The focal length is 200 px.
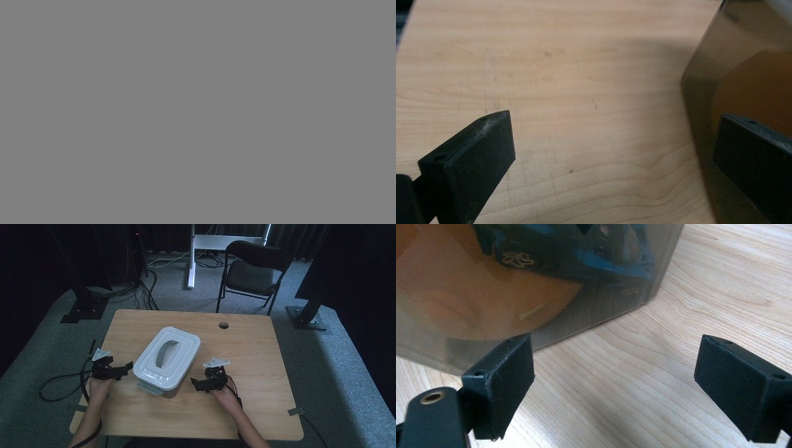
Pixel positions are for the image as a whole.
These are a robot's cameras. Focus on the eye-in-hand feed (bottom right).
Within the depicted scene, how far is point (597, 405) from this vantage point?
139mm

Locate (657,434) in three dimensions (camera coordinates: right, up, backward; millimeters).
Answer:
(40, -62, -127)

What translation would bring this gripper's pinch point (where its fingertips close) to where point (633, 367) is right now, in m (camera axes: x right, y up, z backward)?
(0.021, -0.017, -0.039)

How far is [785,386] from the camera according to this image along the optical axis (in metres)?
0.06

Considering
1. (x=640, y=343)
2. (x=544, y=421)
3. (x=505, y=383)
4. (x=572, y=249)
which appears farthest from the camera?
(x=640, y=343)

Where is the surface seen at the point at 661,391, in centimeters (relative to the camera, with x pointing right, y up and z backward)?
(4.7, -3.9, -14.0)

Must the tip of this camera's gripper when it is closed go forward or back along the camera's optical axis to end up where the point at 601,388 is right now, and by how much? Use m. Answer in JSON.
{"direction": "forward", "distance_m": 0.033}

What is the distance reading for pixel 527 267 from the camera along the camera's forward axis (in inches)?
3.97

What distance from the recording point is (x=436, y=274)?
8.4 cm

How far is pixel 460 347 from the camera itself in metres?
0.12

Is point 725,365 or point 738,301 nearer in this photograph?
point 725,365

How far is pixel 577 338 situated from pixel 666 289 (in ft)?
0.31

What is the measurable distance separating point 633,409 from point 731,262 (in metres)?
0.18

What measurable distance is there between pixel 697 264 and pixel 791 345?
0.10 m

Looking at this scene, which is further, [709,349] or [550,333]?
[550,333]

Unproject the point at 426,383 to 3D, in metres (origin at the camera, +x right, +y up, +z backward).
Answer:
(-0.133, -0.038, -0.160)

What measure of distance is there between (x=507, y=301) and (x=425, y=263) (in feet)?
0.12

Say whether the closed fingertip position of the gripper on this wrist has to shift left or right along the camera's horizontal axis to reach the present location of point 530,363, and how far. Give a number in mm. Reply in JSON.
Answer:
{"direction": "left", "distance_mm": 38}

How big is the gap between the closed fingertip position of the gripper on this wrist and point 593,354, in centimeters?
4.9

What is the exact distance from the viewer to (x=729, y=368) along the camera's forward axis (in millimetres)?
77

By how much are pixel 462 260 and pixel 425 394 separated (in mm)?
55

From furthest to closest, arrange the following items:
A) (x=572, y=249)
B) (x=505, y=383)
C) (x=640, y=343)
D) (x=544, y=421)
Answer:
(x=640, y=343), (x=544, y=421), (x=572, y=249), (x=505, y=383)

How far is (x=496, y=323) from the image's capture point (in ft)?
0.39

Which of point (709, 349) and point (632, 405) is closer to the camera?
point (709, 349)

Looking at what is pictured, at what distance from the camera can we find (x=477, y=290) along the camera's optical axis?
0.10 m

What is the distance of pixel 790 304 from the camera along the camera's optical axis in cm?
16.8

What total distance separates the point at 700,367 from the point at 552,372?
103mm
